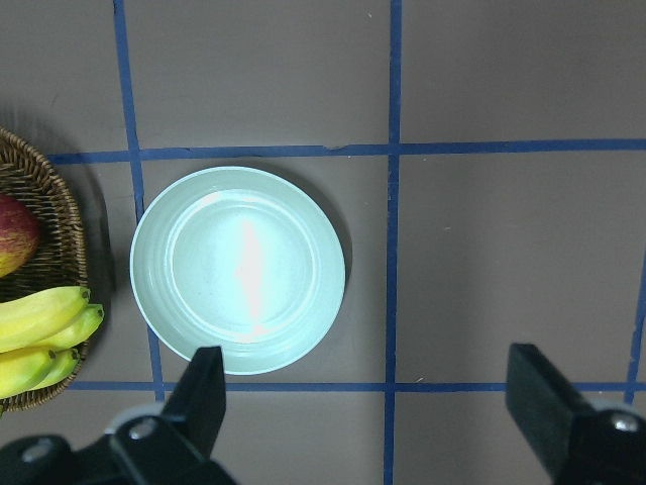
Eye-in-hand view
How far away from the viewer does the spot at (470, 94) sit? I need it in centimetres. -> 41.4 cm or so.
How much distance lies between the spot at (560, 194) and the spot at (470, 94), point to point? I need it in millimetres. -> Just about 123 mm.
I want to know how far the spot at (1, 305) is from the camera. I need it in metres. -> About 0.378 m.
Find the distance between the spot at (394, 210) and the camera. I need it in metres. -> Estimated at 0.441 m.
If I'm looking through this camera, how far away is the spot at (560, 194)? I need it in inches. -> Close to 17.0 in.
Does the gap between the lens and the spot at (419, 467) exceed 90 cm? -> no
